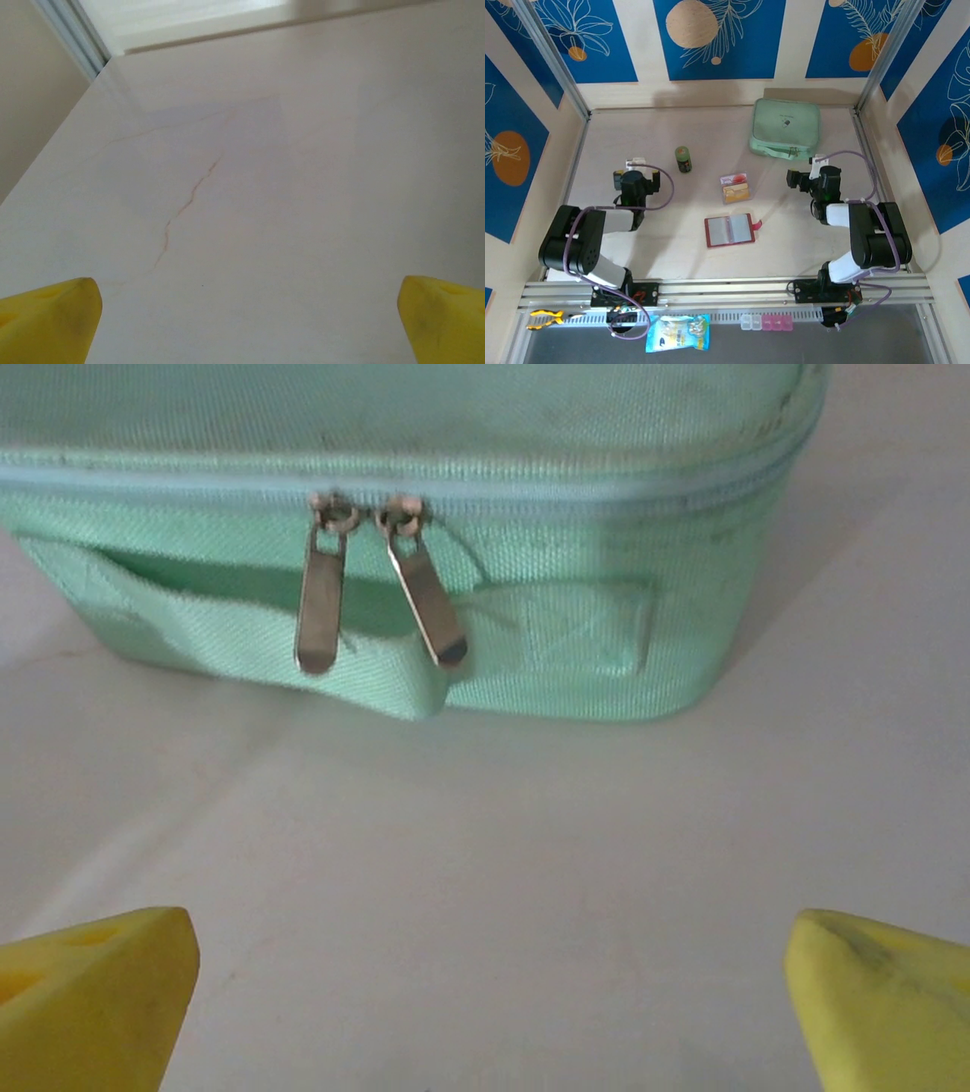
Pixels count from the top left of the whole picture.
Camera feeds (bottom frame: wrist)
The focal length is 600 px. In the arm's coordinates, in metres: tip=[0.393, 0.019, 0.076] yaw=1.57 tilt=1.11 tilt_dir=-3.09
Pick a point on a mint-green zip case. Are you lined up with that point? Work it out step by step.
Mint-green zip case: pixel (455, 516)
Where the gripper would land if lowered straight down: (517, 1022)
Error right in the picture ≈ -0.006 m
Error up in the picture ≈ 0.092 m
Picture right, in the arm's axes = (cos(yaw), sin(yaw)) = (cos(1.57), sin(1.57)) = (0.001, 1.000)
Picture up, in the arm's axes = (-sin(yaw), cos(yaw)) = (-1.000, 0.001)
Move = error right × picture right + error up × picture up = -0.006 × (0.001, 1.000) + 0.092 × (-1.000, 0.001) = (-0.092, -0.006) m
Goal = tip + move = (0.393, 0.019) + (-0.092, -0.006) = (0.301, 0.013) m
Length of the move = √((-0.092)² + (-0.006)²) = 0.092 m
Lined up (within 0.02 m)? 0.092 ≥ 0.02, so no
